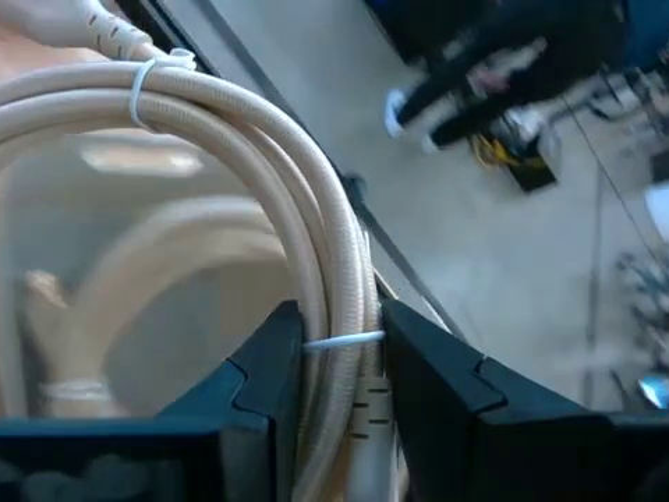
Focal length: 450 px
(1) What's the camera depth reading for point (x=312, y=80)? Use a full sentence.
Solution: The depth at point (x=312, y=80) is 1.87 metres.
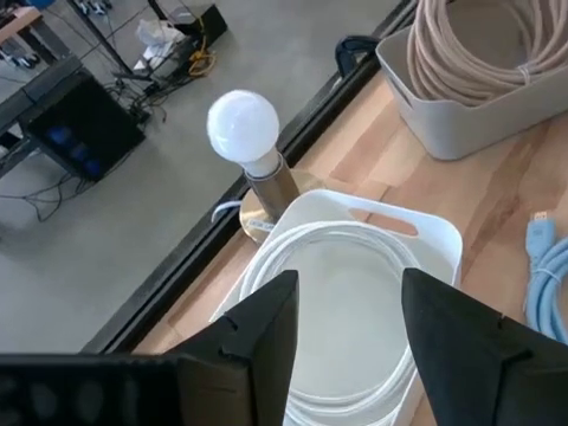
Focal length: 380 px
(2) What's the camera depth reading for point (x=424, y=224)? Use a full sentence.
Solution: The depth at point (x=424, y=224) is 0.26 metres.
